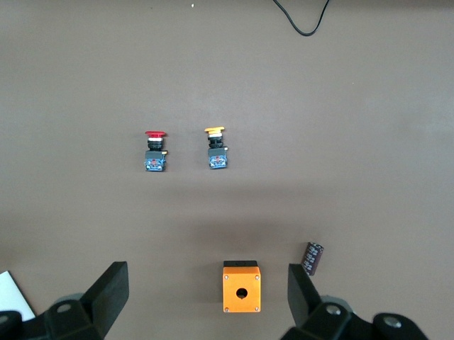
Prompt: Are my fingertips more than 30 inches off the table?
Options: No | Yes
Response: No

